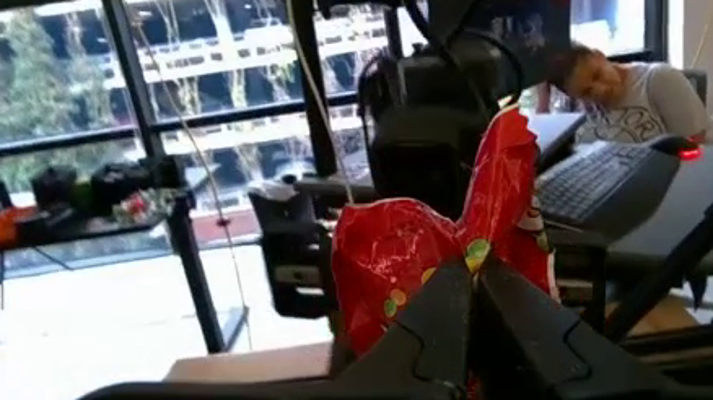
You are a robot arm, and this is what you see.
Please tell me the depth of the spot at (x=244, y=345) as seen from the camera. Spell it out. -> two hundred forty-three centimetres
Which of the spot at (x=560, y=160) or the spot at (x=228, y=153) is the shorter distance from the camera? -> the spot at (x=560, y=160)
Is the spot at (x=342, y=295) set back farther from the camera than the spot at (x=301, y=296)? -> no
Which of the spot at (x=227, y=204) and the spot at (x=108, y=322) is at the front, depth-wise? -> the spot at (x=108, y=322)
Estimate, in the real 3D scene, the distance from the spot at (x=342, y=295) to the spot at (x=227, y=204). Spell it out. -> three hundred sixty-three centimetres
